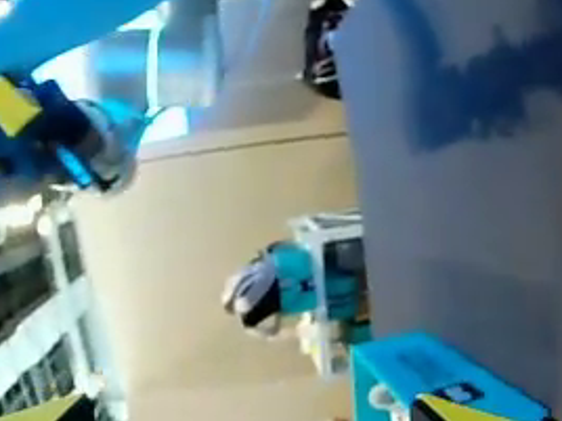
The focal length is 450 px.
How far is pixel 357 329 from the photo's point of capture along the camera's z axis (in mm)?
2230

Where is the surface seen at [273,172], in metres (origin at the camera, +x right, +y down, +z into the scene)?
(-0.039, -0.203, 2.383)

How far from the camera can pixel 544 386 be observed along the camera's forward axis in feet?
1.349

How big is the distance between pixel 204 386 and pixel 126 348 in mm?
562

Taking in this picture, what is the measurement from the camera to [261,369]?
8.849ft

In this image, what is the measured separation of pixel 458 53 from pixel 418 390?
0.442m

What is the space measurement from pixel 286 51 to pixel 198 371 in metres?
1.976

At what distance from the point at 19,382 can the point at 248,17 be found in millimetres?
6343

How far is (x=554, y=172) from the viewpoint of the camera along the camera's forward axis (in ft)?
1.261

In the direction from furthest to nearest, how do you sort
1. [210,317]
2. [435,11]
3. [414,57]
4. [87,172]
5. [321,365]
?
[210,317] > [321,365] > [414,57] > [435,11] > [87,172]

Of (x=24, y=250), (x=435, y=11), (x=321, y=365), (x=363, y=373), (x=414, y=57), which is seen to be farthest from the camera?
(x=24, y=250)

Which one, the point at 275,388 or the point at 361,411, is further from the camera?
the point at 275,388

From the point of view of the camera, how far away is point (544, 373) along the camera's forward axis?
413mm

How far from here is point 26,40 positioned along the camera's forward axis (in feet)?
0.662

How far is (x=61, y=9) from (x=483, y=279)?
55.2 centimetres

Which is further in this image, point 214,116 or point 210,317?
point 210,317

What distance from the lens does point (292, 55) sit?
2195 mm

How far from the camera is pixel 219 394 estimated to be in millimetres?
2664

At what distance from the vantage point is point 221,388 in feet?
8.867

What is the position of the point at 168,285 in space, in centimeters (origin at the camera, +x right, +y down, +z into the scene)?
(-64.2, 43.1, 246.3)

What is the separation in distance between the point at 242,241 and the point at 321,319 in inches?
25.93

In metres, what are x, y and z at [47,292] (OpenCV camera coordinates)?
(-4.032, 1.385, 6.827)

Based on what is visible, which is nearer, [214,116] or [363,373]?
[363,373]
